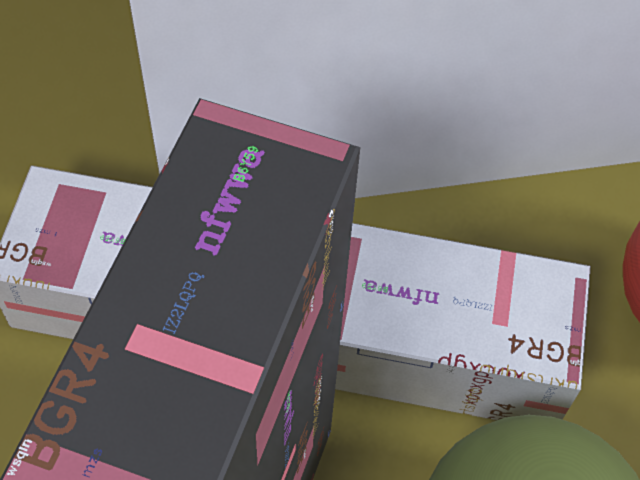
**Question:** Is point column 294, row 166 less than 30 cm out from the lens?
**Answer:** Yep.

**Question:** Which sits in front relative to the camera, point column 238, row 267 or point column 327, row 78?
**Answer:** Point column 238, row 267.

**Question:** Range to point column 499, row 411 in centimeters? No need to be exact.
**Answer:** 37 cm.

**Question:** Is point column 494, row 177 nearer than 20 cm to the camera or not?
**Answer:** Nope.

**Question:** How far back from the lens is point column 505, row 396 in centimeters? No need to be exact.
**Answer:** 36 cm.

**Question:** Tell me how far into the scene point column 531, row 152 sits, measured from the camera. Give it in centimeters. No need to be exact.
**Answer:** 42 cm.

